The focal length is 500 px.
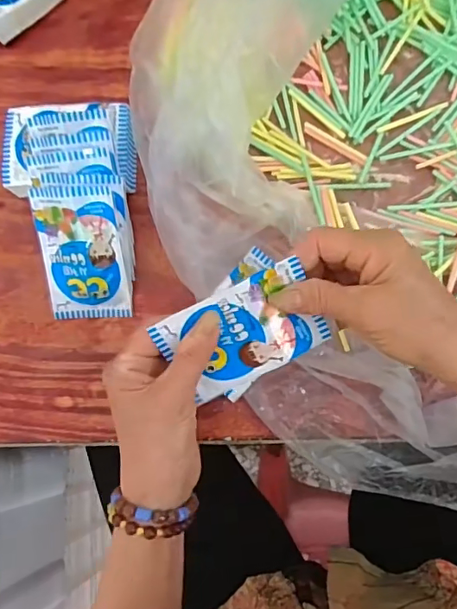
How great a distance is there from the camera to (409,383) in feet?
1.154

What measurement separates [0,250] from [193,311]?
229 mm

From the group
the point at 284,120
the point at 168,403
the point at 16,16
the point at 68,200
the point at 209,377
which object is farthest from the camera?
the point at 16,16

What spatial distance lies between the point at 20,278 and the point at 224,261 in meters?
0.180

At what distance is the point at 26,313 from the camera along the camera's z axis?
437mm

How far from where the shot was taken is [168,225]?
400 millimetres

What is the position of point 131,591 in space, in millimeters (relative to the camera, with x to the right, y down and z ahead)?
(-60, 177, 293)

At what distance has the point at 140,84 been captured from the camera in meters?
0.399

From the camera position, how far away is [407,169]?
41.0 centimetres

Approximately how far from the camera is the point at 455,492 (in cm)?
34.1

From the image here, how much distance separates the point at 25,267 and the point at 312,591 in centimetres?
37.4

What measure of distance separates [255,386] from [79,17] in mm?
367

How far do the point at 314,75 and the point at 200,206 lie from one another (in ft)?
0.501

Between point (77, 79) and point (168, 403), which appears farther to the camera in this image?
point (77, 79)

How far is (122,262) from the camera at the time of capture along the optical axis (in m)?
0.411

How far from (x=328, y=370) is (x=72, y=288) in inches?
8.57

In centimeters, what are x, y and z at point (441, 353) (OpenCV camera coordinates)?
(11.5, 2.7, 26.4)

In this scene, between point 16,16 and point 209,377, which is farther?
point 16,16

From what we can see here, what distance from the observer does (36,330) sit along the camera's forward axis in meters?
0.435

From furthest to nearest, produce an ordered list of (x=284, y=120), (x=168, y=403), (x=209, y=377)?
(x=284, y=120)
(x=209, y=377)
(x=168, y=403)

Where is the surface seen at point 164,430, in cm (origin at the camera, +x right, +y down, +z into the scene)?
(-3.8, 7.5, 29.0)

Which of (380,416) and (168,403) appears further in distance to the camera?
(380,416)

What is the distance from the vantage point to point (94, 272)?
411mm
